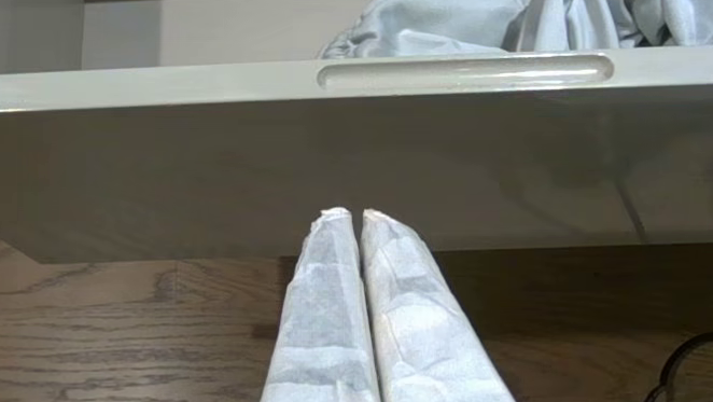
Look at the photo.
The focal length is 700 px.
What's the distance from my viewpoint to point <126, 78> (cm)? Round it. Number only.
29

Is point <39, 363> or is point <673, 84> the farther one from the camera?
point <39, 363>

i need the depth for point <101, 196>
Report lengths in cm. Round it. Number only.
38

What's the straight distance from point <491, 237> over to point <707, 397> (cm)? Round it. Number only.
56

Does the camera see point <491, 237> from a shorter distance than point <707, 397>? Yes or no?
yes

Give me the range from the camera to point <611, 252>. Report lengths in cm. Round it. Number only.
92

